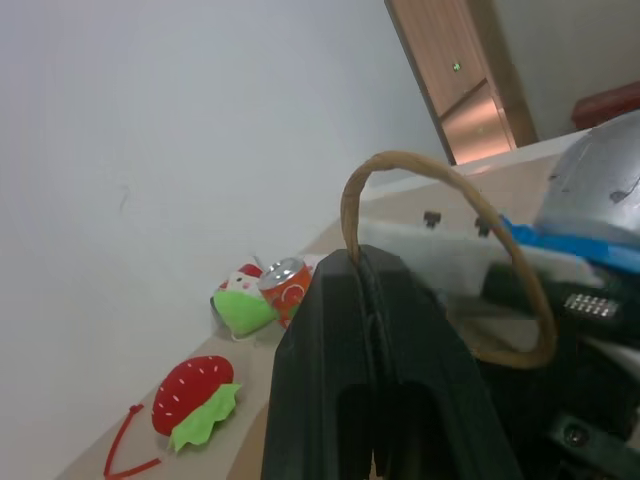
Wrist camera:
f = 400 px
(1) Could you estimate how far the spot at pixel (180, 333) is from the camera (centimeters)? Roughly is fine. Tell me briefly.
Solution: Maybe 61 centimeters.
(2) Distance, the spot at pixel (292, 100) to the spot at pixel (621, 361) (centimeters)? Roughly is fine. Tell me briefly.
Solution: The distance is about 83 centimeters.
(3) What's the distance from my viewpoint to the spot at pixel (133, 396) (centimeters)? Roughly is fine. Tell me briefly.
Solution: Looks like 55 centimeters.
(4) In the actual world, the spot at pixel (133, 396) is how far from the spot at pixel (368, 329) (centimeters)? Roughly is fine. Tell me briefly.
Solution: About 59 centimeters.
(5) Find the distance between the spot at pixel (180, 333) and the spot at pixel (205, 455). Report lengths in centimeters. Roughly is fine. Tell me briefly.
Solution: Estimated: 25 centimeters.
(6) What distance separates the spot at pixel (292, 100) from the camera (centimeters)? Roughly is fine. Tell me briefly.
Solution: It's 85 centimeters away.
